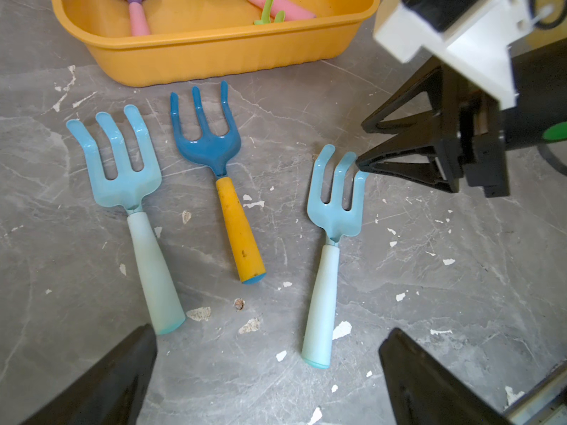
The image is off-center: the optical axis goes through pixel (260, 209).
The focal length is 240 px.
Please provide the x, y, z coordinates, in centimeters, of the light blue rake in a frame centered at the closed fingertips of the gripper and aligned with the camera (x right, y down, z forward). (6.8, -0.1, 14.6)
